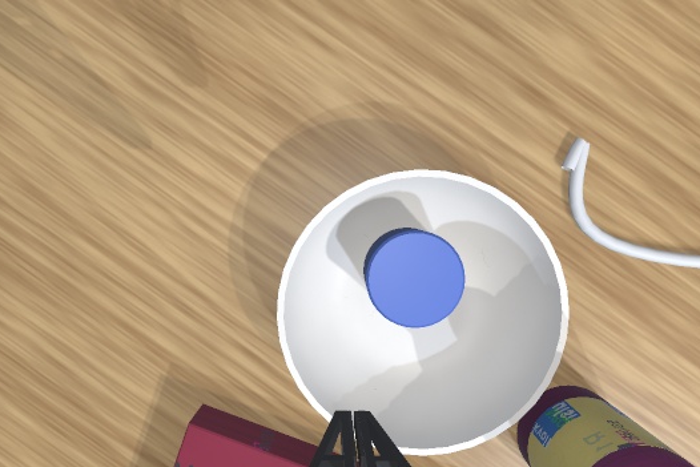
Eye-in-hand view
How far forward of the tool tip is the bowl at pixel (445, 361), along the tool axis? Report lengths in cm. 10.1 cm
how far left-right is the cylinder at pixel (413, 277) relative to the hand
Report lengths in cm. Right by 3.0 cm
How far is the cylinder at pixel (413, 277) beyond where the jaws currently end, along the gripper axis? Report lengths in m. 0.070 m
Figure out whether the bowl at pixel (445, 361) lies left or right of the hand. Right
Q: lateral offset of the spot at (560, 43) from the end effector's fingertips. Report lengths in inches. Right by 4.2 in
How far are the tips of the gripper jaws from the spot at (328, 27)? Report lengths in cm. 18.4 cm
